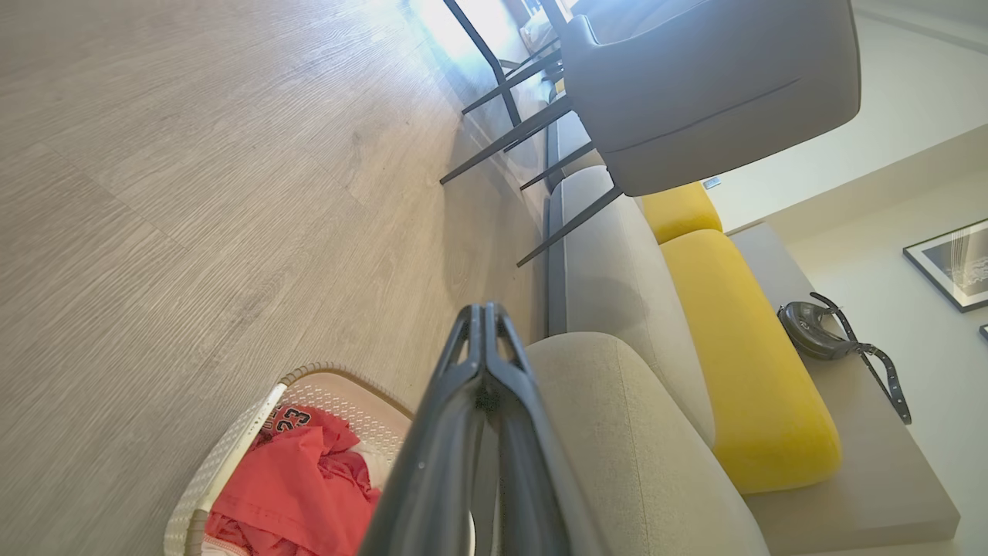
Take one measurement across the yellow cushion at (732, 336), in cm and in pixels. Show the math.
True span ≈ 119.2 cm
Opposite edges: (691, 233), (793, 487)
Apparent span = √((793 - 691)² + (487 - 233)²) = 274 px
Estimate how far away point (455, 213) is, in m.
1.09
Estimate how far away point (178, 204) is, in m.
0.50
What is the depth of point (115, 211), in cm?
43.2
